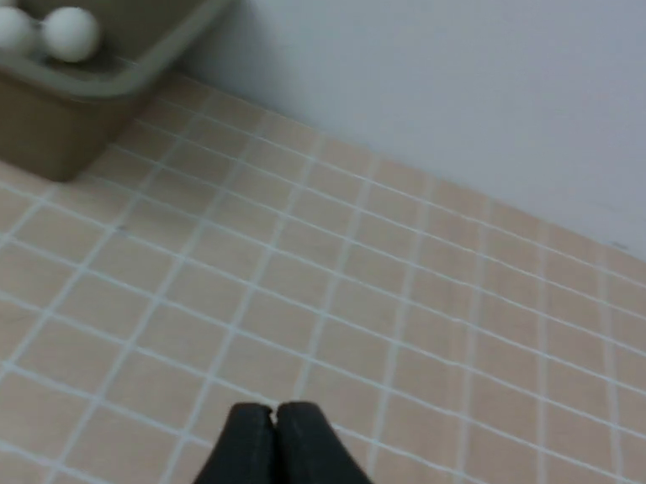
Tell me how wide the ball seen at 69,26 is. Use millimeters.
43 mm.
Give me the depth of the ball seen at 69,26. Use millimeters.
557 mm.
